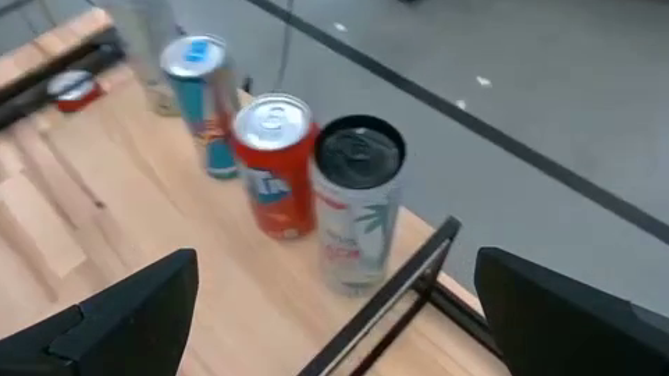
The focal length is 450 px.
- My camera shows the blue canned beverage near x=196, y=66; should I move up or down in this frame to point straight at it?
1: up
2: down
- 1
- Find the depth of the blue canned beverage near x=196, y=66.
1: 1.059 m
2: 0.603 m
3: 1.860 m
4: 0.344 m
- 4
- How far is the can near x=273, y=127 from my fingertips?
1: 1.257 m
2: 0.217 m
3: 0.700 m
4: 0.390 m
- 2
